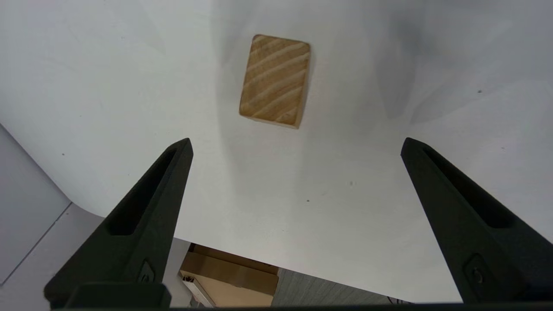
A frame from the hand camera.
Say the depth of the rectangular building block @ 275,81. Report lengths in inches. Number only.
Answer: 5
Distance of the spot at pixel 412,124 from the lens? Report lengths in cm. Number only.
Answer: 13
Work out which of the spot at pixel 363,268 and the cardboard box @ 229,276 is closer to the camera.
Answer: spot at pixel 363,268
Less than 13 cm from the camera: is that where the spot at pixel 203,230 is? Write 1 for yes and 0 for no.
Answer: 0
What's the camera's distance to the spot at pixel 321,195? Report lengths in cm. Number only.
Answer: 19
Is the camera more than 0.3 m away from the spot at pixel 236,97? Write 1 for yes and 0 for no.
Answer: 0
